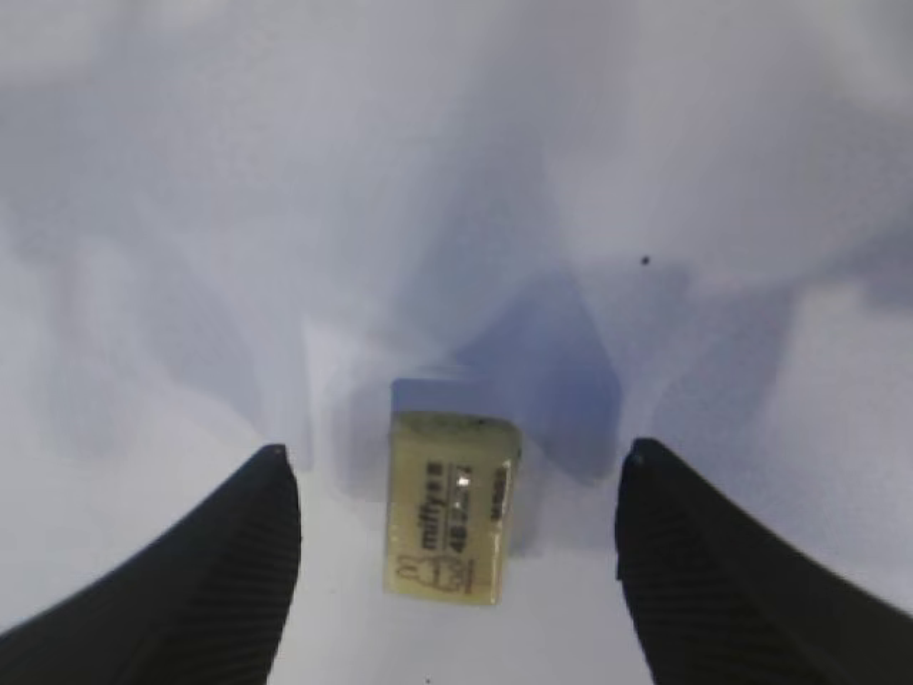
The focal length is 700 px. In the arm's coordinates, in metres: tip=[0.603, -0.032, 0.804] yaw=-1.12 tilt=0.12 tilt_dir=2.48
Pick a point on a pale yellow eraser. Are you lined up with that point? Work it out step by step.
Pale yellow eraser: at (450, 503)
Where the gripper would land: (452, 461)
Error right in the image ≈ 0.000 m
Error up in the image ≈ -0.004 m
Image right, in the arm's axes = (cos(yaw), sin(yaw)) = (cos(-1.12), sin(-1.12)) = (0.436, -0.900)
Image up, in the arm's axes = (-sin(yaw), cos(yaw)) = (0.900, 0.436)
Move = error right * image right + error up * image up = 0.000 * (0.436, -0.900) + (-0.004) * (0.900, 0.436) = (-0.004, -0.002) m
Goal = tip + move = (0.603, -0.032) + (-0.004, -0.002) = (0.599, -0.034) m
Length of the move = sqrt((-0.004)^2 + (-0.002)^2) = 0.004 m
Lined up (within 0.02 m)? 0.004 < 0.02, so yes
